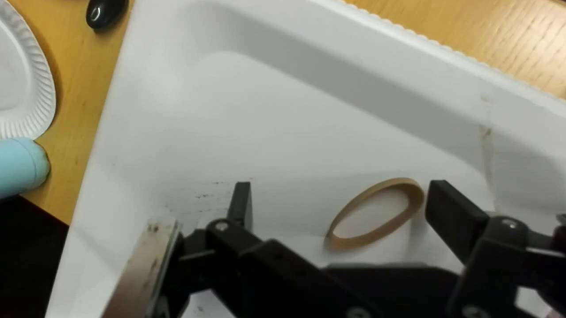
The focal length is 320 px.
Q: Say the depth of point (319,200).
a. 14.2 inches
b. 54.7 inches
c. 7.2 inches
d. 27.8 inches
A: c. 7.2 inches
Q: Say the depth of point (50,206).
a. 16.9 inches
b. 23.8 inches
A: a. 16.9 inches
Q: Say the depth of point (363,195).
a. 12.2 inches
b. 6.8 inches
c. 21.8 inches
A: b. 6.8 inches
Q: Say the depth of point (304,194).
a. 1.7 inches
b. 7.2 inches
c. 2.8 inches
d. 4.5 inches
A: b. 7.2 inches
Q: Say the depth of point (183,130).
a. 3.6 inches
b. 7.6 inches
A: b. 7.6 inches
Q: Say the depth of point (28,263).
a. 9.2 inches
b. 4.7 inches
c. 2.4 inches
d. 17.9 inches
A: d. 17.9 inches
